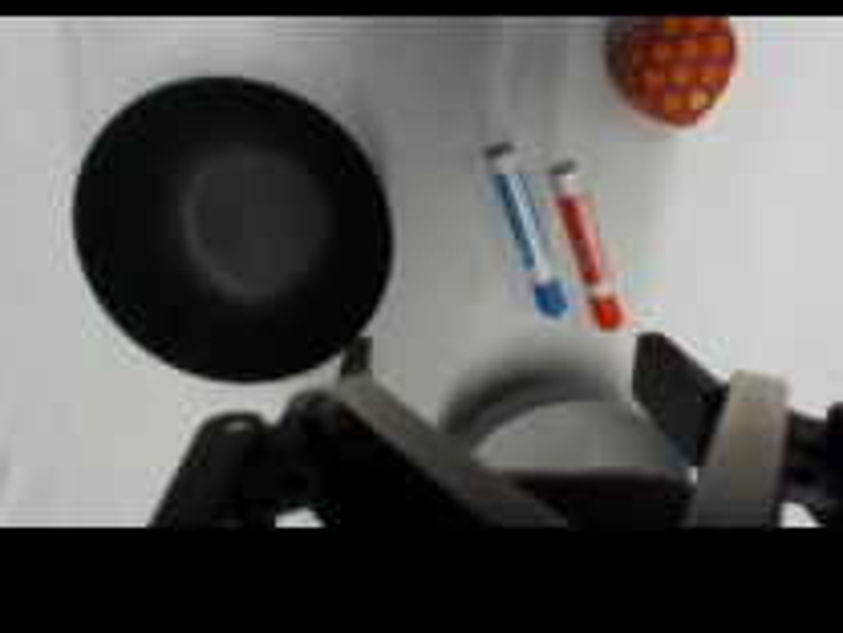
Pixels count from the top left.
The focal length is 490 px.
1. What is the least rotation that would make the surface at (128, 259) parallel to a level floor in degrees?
66°
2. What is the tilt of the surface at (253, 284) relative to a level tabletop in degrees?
6°
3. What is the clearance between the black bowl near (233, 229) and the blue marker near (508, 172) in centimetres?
7.6 cm
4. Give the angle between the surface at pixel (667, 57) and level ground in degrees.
21°
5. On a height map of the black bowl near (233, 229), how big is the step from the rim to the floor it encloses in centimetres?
5.7 cm
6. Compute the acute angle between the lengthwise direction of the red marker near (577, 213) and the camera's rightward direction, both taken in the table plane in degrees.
69°
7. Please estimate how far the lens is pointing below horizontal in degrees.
69°
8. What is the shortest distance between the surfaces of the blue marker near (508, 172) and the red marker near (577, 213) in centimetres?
1.4 cm
